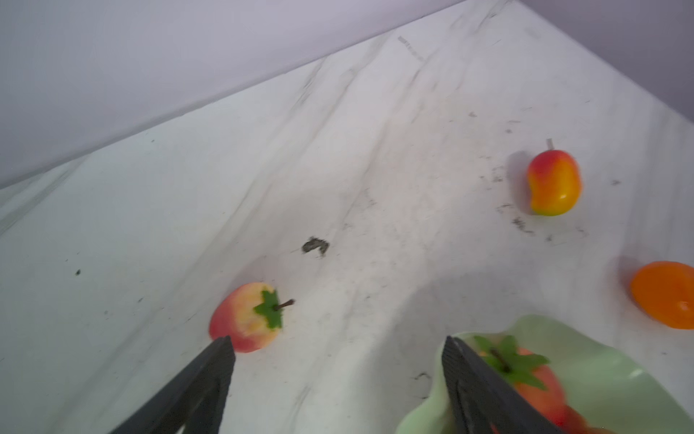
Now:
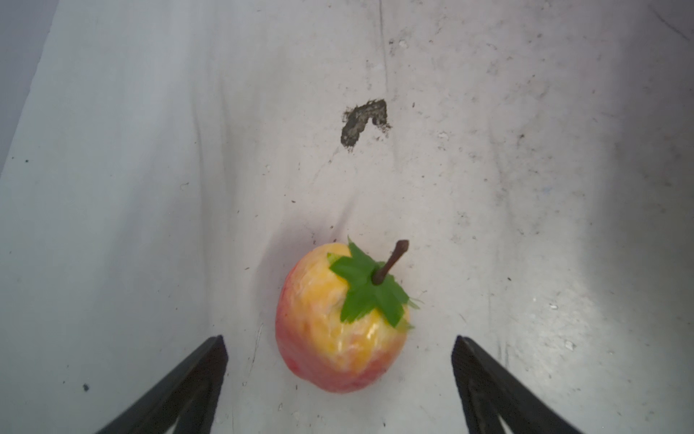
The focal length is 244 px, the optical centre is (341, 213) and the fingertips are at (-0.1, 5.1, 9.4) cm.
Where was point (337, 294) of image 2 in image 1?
[257, 302]
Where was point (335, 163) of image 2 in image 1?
[293, 254]
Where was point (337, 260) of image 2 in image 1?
[265, 290]
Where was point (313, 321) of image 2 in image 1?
[242, 305]
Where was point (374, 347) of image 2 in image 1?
[258, 329]
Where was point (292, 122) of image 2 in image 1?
[288, 224]
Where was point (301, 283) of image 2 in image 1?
[246, 289]
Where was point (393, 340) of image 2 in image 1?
[265, 333]
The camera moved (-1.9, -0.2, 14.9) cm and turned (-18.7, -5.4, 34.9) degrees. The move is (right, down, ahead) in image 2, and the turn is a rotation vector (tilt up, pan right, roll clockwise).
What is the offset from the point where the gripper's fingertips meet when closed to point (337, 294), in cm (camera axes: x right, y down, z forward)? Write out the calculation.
Match in image 1: (257, 302)
Lens distortion: small, but non-square pixels can throw off triangulation
Depth by eye ~ 9.0 cm
Right of the camera ~ -0.2 cm
Down from the camera ~ 2.8 cm
Offset = (right, down, depth) - fingertips = (-0.2, 2.8, 9.0) - (-0.1, 5.1, 9.4) = (-0.1, -2.3, -0.4) cm
Is that point where the fingertips would close? no
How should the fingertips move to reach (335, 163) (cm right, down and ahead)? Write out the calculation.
Match in image 1: (293, 254)
Lens distortion: small, but non-square pixels can throw off triangulation
Depth by eye ~ 14.3 cm
Right of the camera ~ -0.4 cm
Down from the camera ~ -2.7 cm
Offset = (right, down, depth) - fingertips = (-0.4, -2.7, 14.3) - (-0.1, 5.1, 9.4) = (-0.3, -7.8, 4.9) cm
Is that point where the fingertips would close? no
